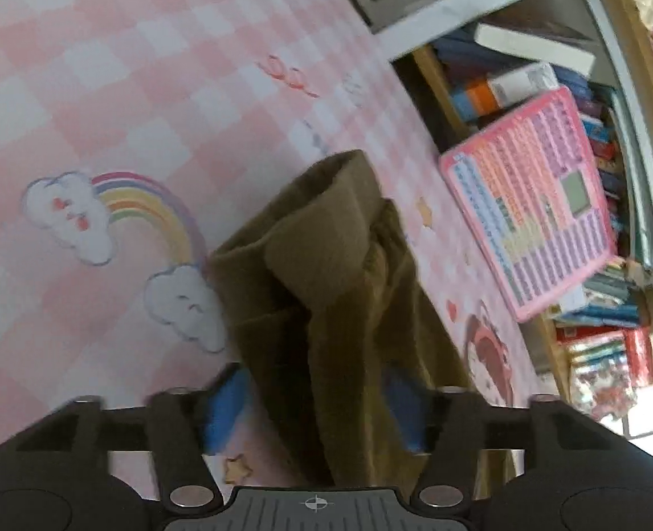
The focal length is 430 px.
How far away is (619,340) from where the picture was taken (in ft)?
2.495

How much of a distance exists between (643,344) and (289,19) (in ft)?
2.839

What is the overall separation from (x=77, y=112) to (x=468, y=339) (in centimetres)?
40.7

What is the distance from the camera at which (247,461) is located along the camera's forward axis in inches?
6.82

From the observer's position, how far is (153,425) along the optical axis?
3.20 inches

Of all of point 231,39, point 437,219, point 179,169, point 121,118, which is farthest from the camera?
point 437,219

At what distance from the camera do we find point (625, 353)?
752 mm

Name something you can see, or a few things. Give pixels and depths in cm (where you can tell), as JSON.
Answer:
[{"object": "pink toy keyboard", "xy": [534, 200], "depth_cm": 53.2}, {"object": "garment", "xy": [334, 285]}]

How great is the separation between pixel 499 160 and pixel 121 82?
0.459 meters

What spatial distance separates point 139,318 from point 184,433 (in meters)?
0.088

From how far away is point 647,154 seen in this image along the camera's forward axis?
0.528 m

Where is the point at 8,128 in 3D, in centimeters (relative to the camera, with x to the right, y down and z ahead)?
(-11.9, -5.2, 12.2)

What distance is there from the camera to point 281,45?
0.960 feet

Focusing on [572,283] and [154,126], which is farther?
[572,283]

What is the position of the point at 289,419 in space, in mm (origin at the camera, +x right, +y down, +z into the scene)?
(-17, 72, 191)

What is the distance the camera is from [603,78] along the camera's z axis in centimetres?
51.7

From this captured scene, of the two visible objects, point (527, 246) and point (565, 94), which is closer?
point (565, 94)

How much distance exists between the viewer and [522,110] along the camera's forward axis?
0.471 metres
